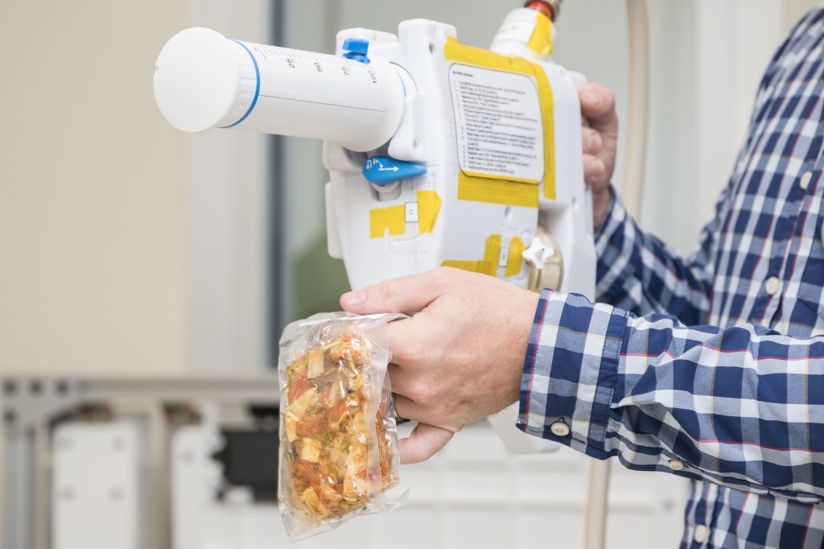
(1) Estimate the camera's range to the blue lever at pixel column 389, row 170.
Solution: approx. 28.6 inches
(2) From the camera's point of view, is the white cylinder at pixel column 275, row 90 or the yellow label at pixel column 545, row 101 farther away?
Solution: the yellow label
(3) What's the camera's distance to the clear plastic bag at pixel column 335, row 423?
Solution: approx. 27.0 inches
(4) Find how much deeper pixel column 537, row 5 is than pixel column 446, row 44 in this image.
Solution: approx. 5.0 inches
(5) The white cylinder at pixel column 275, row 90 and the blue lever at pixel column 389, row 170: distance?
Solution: approx. 3.6 inches
